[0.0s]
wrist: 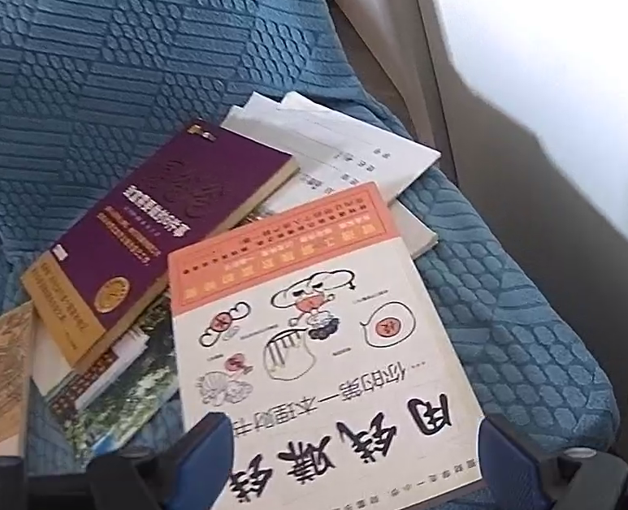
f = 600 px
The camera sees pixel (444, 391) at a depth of 25.8 centimetres.
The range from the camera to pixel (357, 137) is 42.3 centimetres.
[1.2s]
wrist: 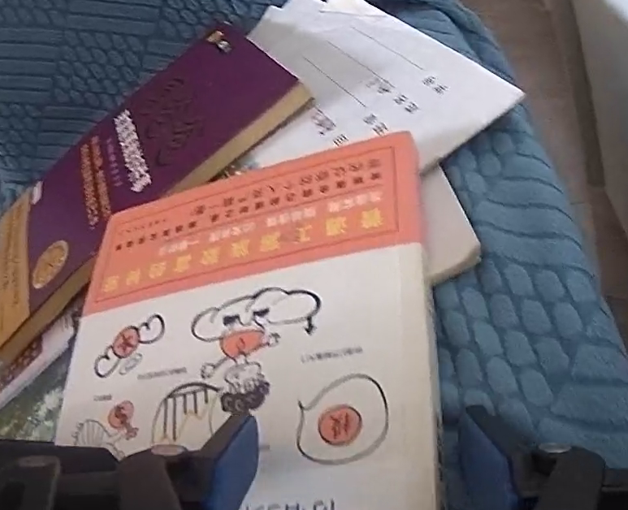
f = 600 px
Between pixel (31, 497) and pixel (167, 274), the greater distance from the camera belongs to pixel (167, 274).
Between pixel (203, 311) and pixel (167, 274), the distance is 3.0 centimetres.
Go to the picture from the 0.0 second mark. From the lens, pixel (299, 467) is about 25.7 centimetres away.
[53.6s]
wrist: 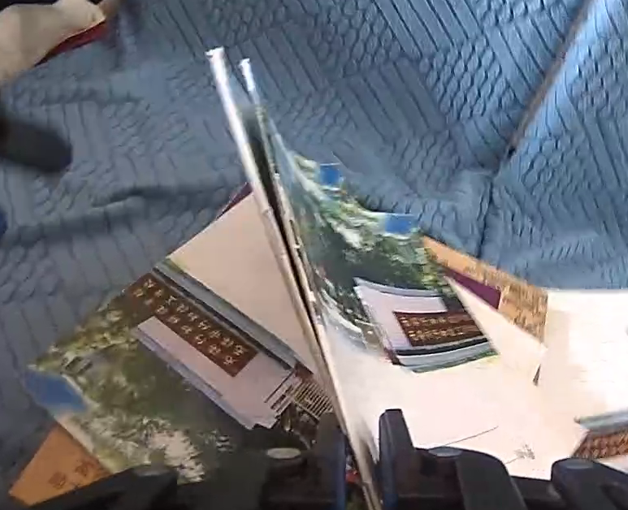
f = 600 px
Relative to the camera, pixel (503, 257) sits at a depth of 43.7 centimetres.
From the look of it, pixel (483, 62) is 37.9 centimetres from the camera.
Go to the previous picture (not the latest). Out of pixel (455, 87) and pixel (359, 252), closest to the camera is pixel (359, 252).
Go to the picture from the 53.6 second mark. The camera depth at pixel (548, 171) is 41.1 centimetres.
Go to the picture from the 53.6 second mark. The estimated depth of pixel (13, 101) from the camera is 38.9 centimetres.
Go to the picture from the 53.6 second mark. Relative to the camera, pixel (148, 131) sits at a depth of 41.3 centimetres.
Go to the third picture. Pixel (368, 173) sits 41.2 centimetres from the camera.
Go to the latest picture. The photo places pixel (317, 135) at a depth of 43.3 centimetres.
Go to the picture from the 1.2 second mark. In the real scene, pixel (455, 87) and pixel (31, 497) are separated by 20.9 centimetres, point to point.
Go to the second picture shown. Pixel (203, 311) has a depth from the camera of 19.9 centimetres.
